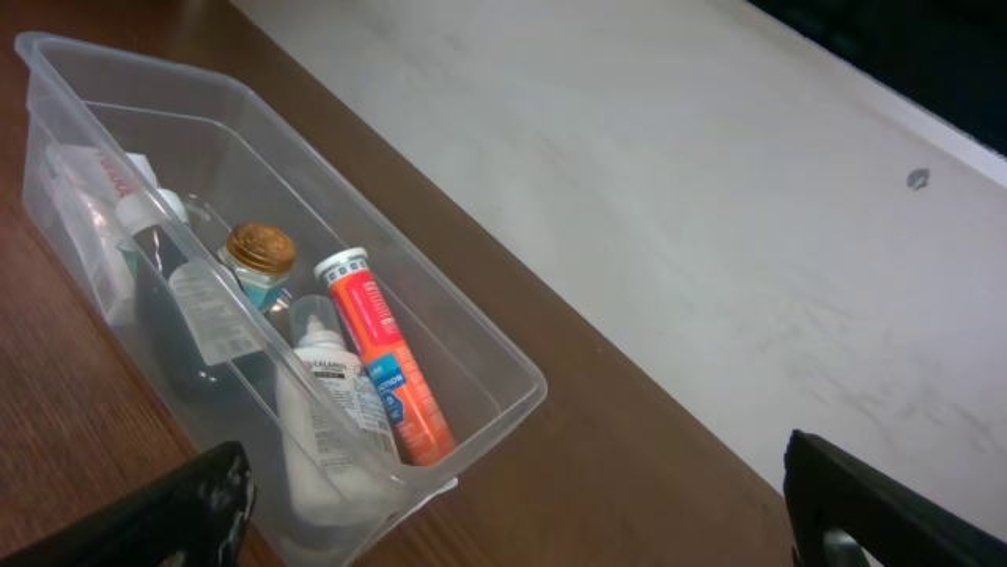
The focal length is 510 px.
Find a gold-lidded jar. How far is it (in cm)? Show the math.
Location: (257, 252)
Opposite edges: (232, 230), (285, 284)
Apparent span = √((285 − 232)² + (284 − 230)²) = 76 px
True span ≈ 4.6 cm
Distance from the camera = focal length × true span ÷ apparent span = 510 × 4.6 ÷ 76 = 30.9 cm
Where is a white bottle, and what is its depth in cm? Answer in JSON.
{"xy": [323, 509], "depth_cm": 22.8}
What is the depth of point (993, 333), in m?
0.48
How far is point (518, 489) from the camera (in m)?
0.35
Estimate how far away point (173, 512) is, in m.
0.07
